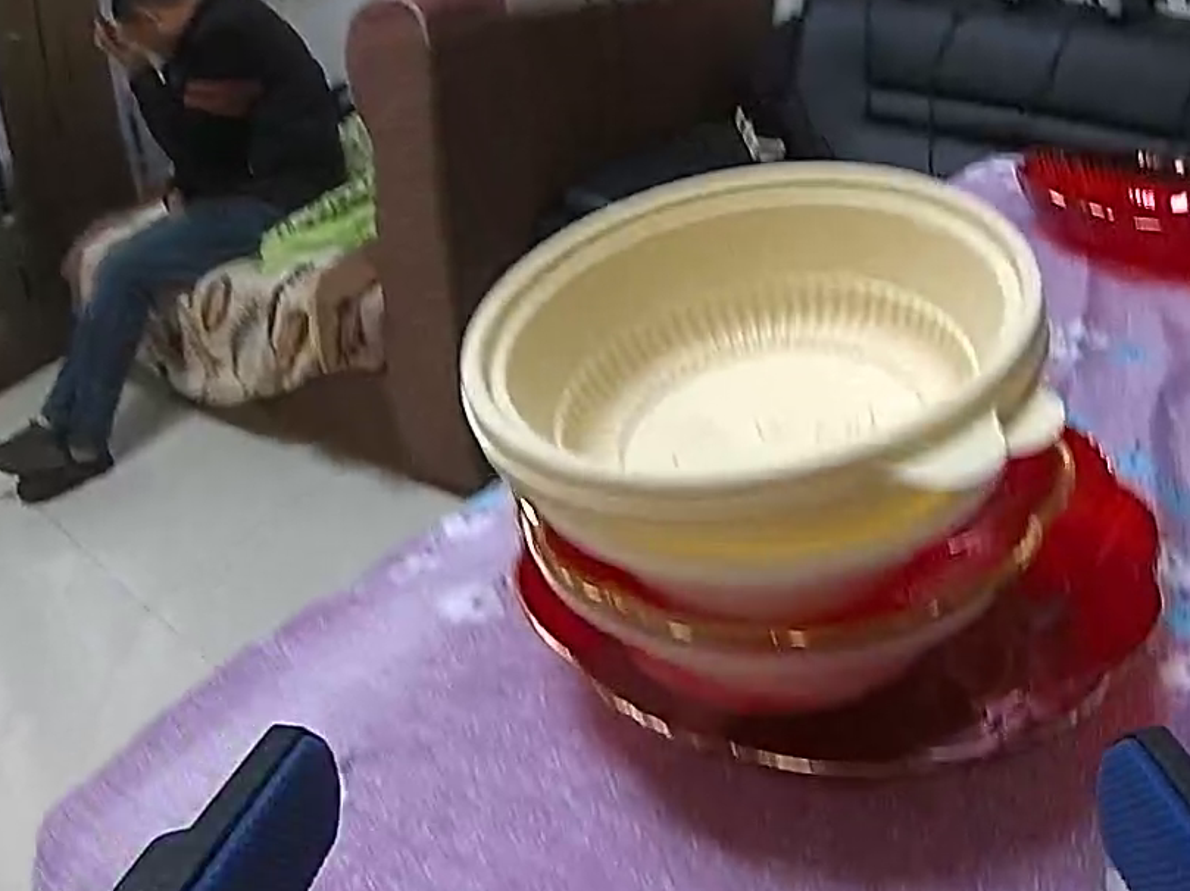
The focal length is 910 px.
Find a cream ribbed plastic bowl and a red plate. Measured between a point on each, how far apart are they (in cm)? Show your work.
Cream ribbed plastic bowl: at (745, 365), depth ≈ 27.8 cm
Red plate: at (1048, 650), depth ≈ 26.9 cm
Gap across the image ≈ 13.1 cm
Depth gap = 27.8 - 26.9 = 0.9 cm
Total distance = sqrt(gap across the image^2 + depth gap^2) = sqrt(13.1^2 + 0.9^2) = 13.1 cm
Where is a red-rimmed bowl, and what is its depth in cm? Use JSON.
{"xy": [1162, 199], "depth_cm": 64.2}
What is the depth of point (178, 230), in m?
1.736
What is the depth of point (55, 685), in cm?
127.2
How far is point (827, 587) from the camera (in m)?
0.207
